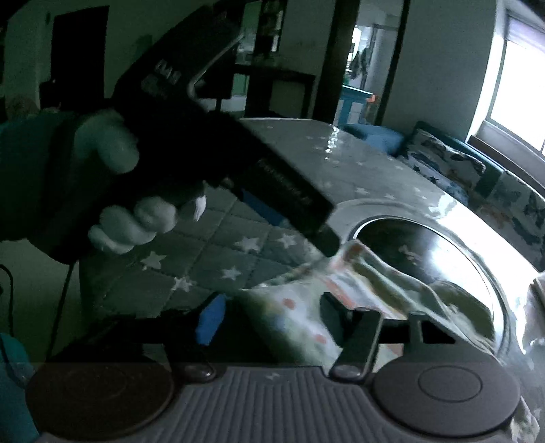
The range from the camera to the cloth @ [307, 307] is 18 centimetres.
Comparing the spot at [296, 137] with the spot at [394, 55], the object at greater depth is the spot at [394, 55].
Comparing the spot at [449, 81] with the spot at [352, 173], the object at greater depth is the spot at [449, 81].
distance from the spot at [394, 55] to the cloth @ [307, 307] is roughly 236 centimetres
